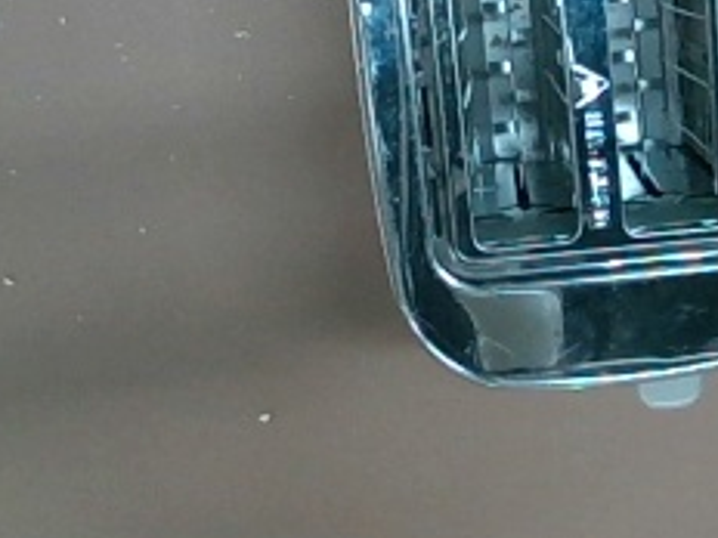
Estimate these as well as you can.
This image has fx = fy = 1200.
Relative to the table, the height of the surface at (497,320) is 17.7 cm.
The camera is 57.8 cm above the table.
